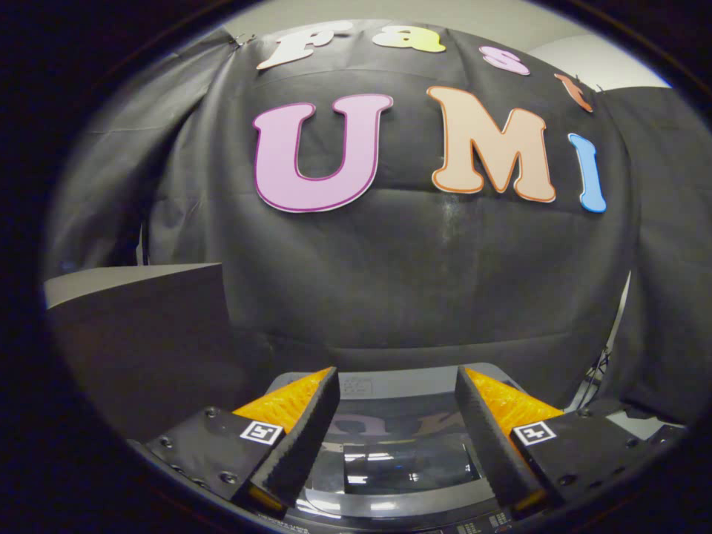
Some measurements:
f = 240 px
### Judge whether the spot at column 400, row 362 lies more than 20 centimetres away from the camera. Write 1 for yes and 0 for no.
1

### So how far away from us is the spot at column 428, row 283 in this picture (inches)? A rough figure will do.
~16 inches.

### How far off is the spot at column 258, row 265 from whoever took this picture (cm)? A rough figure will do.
~42 centimetres.

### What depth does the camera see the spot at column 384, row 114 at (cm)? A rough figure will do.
~37 centimetres.

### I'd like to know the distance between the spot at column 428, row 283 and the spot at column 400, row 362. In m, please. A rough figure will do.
~0.18 metres.

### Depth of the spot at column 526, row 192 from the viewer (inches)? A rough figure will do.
~14 inches.

